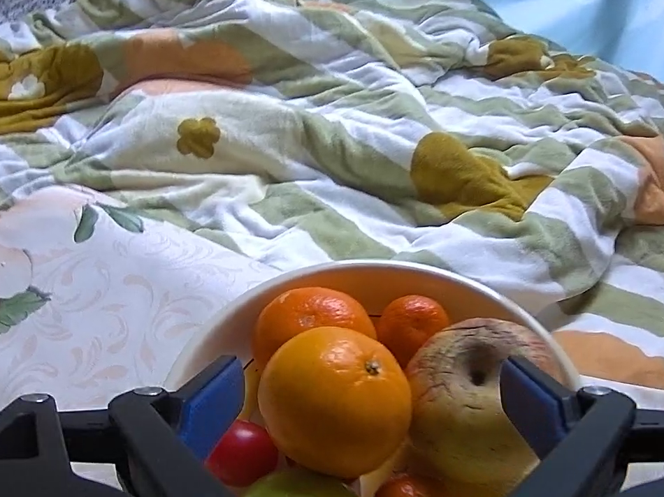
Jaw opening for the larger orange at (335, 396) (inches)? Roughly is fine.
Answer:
It's about 2 in across.
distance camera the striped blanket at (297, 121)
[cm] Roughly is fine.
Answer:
Somewhere near 67 cm.
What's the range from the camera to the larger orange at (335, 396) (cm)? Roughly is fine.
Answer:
That's 17 cm.
